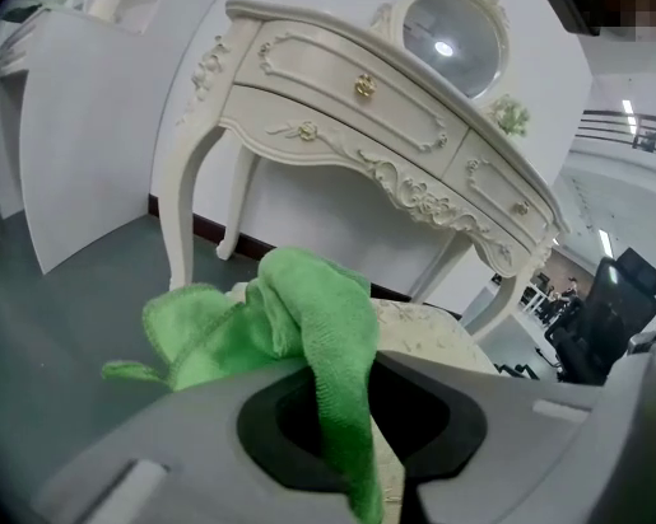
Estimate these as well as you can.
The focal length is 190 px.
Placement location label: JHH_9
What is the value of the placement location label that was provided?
JHH_9
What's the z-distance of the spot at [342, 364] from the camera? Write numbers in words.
eight centimetres
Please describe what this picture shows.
A gripper holds a green cloth in front of an ornate cream-coloured dressing table with drawers and an oval mirror, with an office-like area in the background.
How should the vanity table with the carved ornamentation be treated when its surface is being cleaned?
Wipe gently, avoiding pressure on carvings.
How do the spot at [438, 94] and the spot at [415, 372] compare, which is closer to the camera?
the spot at [415, 372]
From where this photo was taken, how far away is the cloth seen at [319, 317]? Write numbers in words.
nine centimetres
